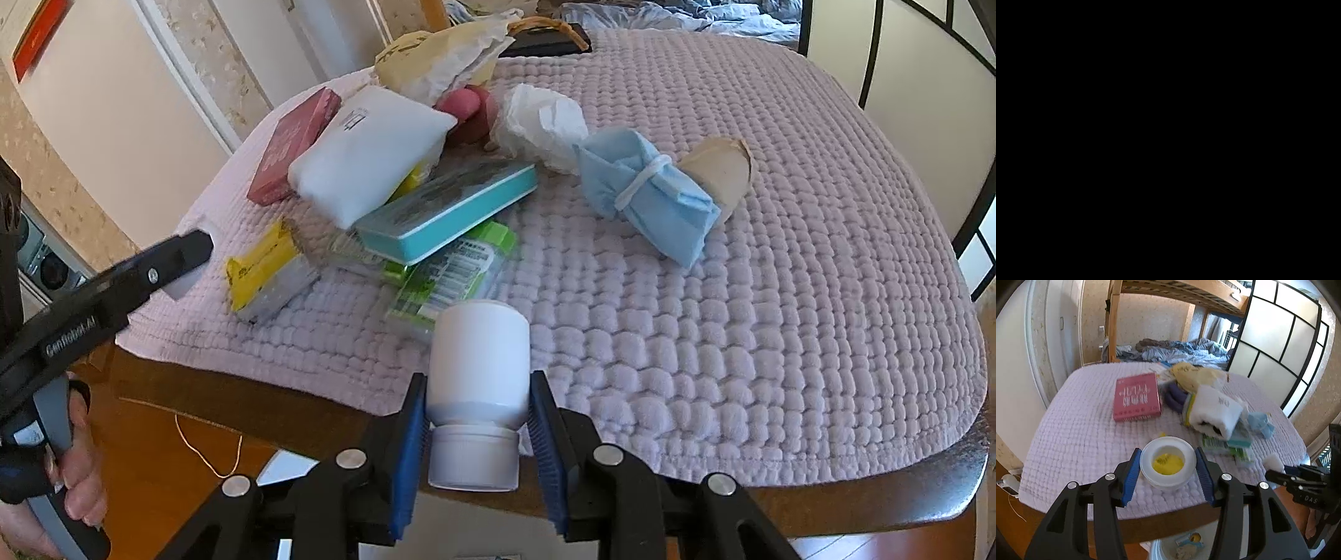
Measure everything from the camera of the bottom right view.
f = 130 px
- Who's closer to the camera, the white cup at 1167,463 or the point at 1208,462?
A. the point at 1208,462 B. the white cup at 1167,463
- A
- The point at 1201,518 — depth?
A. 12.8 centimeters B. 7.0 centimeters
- A
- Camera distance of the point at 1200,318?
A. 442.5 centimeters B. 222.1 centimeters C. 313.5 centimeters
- B
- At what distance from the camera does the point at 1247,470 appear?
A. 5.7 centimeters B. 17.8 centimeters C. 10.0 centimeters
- B
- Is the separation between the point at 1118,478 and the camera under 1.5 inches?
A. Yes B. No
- B
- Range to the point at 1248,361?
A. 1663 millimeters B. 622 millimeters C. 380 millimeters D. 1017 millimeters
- D
